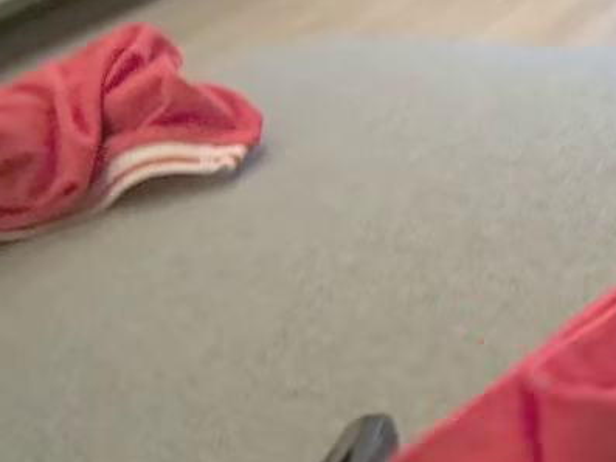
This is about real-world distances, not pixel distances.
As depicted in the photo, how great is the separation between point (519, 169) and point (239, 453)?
153mm

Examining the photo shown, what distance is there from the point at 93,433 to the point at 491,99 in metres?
0.222

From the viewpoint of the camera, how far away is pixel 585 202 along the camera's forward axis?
0.261 m

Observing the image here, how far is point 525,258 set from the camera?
0.245m

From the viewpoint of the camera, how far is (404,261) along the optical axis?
268mm

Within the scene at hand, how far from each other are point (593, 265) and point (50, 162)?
0.249 meters

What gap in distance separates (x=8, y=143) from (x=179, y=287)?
0.376ft

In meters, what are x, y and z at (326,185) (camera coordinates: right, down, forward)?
(0.008, -0.019, 0.335)

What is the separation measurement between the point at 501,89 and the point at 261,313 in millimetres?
177

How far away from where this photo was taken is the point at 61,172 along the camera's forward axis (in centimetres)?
37.9

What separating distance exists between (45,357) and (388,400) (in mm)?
140

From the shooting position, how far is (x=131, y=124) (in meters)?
0.386

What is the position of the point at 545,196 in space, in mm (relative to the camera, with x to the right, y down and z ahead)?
(84, -14, 273)

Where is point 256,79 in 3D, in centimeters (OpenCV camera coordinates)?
(-2.5, -8.4, 48.0)

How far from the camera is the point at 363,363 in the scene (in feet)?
0.755

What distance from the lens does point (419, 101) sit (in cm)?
38.7

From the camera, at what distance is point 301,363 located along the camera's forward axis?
0.241m

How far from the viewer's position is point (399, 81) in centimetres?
41.9
